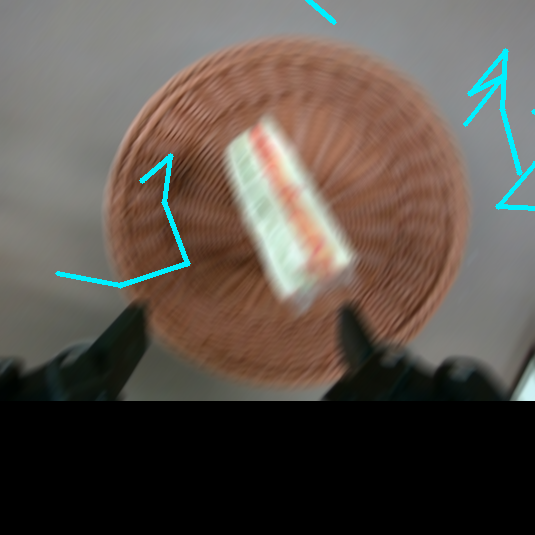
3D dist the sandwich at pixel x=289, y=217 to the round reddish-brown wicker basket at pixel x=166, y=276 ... 0.153 meters.
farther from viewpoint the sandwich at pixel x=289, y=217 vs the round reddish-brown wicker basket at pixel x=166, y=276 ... The round reddish-brown wicker basket.
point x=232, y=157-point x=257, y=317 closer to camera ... Point x=232, y=157.
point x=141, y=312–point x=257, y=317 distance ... 0.203 meters.
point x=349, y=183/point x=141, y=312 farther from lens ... Point x=349, y=183.
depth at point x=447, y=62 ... 0.282 meters.
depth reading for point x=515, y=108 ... 0.292 meters.
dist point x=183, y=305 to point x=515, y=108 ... 0.353 meters.
